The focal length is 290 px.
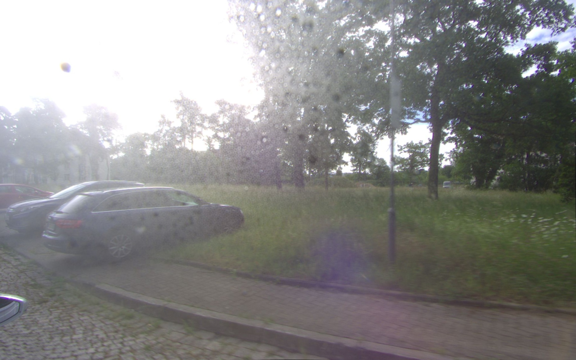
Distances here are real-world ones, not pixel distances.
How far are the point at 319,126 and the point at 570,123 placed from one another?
1910 cm

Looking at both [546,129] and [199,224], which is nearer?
[199,224]

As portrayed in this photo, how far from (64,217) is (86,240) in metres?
0.54

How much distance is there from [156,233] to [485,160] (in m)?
45.5

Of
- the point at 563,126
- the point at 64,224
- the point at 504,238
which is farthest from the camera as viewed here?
the point at 563,126

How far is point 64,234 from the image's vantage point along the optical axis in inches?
212

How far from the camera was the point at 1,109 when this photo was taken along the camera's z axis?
47829 mm

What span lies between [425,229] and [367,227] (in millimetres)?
1135

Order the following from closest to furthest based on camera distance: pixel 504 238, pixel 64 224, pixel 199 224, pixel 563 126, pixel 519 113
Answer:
pixel 504 238
pixel 64 224
pixel 199 224
pixel 563 126
pixel 519 113

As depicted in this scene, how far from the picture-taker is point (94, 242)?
18.2 feet

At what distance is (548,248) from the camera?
463 cm

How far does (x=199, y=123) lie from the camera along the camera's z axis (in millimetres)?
65124

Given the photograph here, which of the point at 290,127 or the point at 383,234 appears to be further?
the point at 290,127

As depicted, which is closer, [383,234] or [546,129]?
[383,234]

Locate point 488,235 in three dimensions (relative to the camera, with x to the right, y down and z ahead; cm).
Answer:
(333, 81, 490)

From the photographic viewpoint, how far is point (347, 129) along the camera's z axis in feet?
98.7

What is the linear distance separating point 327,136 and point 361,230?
27.9 metres

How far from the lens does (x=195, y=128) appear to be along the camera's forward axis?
249 feet

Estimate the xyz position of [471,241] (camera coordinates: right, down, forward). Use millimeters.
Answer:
(2901, 849, 4663)

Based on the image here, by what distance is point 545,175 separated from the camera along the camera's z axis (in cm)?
3146

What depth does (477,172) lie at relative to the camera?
134 feet

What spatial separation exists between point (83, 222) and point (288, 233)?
12.8 ft

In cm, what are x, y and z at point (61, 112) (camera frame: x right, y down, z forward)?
(-4727, -1458, 6148)
